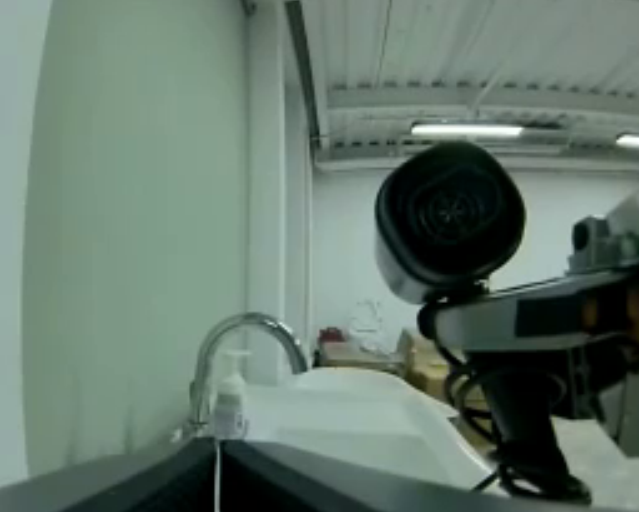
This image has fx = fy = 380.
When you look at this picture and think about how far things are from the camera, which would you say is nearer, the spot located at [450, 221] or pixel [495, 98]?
The spot located at [450, 221]

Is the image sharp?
No, the image is somewhat blurry and lacks fine detail.

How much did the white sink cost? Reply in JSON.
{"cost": null, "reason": "The photo doesn't show what the sink cost."}

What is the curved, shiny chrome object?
A faucet

